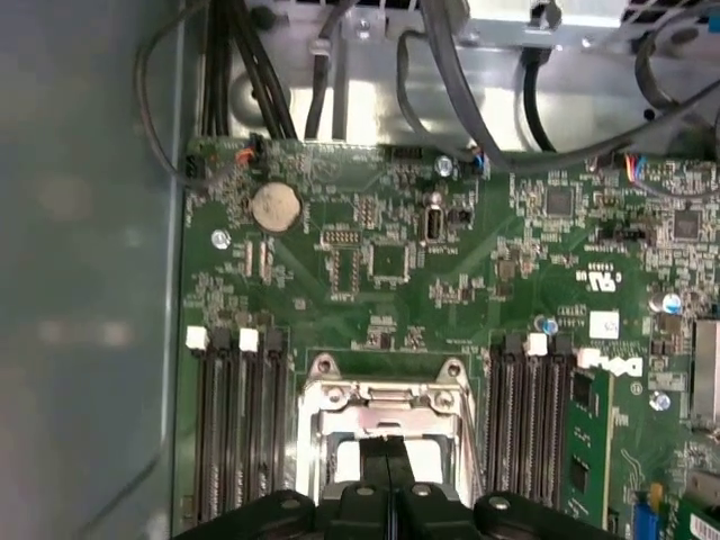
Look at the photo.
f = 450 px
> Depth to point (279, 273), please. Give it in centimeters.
Looks like 19.1 cm.
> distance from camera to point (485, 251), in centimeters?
It's about 19.4 cm away.
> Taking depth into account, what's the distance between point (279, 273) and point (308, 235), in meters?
It comes to 0.021 m.
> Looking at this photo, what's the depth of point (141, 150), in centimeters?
Close to 15.7 cm.
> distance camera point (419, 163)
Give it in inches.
Roughly 7.6 in from the viewpoint.
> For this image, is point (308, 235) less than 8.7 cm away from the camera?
nope
